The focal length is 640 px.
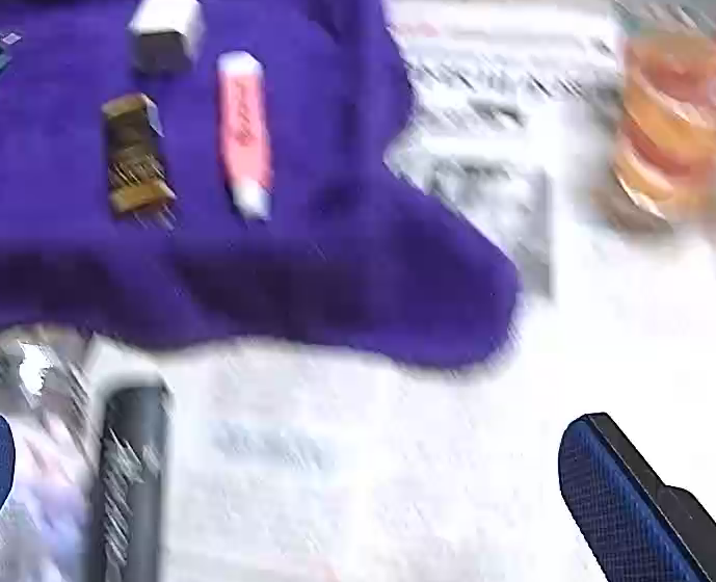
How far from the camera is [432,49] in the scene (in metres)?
0.28

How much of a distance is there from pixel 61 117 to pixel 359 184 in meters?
0.17

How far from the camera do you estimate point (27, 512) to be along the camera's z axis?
0.14 metres

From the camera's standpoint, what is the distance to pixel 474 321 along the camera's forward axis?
0.19 m

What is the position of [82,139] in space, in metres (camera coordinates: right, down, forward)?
(-0.118, -0.064, 0.253)

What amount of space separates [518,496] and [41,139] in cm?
24.0

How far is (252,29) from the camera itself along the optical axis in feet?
0.94

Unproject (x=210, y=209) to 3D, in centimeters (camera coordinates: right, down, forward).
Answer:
(-5.4, -2.9, 22.7)

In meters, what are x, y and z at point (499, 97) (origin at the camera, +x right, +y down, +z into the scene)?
(0.061, -0.081, 0.260)

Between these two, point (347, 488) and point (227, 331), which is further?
point (227, 331)

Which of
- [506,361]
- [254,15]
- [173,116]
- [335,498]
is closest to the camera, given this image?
[335,498]

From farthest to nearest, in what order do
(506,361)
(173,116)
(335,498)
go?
(173,116) → (506,361) → (335,498)

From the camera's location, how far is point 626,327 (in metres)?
0.20

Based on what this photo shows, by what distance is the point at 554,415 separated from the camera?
0.18 m

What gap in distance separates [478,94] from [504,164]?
42 mm

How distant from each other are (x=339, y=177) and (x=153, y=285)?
65mm

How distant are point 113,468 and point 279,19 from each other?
223 millimetres

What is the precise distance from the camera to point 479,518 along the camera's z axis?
0.17m

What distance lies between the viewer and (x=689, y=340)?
0.633 ft

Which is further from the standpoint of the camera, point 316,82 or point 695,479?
point 316,82

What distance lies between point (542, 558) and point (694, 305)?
10.1 centimetres

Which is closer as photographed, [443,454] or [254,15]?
[443,454]

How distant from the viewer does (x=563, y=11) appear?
29.5cm
